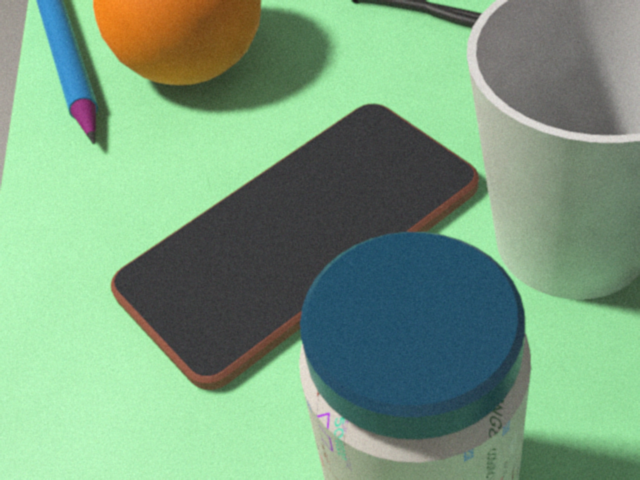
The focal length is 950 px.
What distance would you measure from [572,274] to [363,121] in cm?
12.6

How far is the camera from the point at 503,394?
0.231 meters

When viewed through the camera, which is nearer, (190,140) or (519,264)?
(519,264)

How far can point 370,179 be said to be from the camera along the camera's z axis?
406 millimetres

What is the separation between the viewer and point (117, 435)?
1.145ft

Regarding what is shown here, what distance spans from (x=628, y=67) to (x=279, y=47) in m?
0.190

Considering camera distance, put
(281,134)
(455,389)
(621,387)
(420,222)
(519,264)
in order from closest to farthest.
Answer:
(455,389) → (621,387) → (519,264) → (420,222) → (281,134)

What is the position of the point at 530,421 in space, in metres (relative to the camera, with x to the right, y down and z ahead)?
(0.074, 0.064, 0.334)

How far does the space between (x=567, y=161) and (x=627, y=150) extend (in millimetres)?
18

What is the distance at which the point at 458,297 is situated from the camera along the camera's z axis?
238 mm

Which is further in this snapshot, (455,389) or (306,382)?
(306,382)

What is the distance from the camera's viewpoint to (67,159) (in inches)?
17.56

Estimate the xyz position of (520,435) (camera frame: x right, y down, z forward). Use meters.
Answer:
(0.054, 0.053, 0.258)

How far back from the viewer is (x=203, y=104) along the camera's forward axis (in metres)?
0.460

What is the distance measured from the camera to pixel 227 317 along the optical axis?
367mm

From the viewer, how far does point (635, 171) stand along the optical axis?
11.62 inches

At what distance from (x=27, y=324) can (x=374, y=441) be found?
0.202 metres
